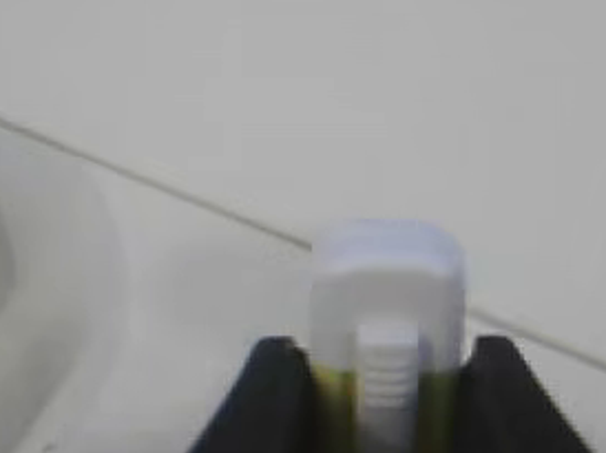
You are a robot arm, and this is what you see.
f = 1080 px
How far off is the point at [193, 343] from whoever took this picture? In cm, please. The point at [193, 343] sits about 40 centimetres away.
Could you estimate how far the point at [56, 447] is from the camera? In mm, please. Maybe 373 millimetres.
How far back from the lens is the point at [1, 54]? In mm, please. 491 millimetres from the camera.
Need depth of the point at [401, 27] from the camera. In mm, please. Close to 494 millimetres.
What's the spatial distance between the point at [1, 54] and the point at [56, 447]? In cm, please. Looks like 20 centimetres.
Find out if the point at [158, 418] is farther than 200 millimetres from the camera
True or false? True.
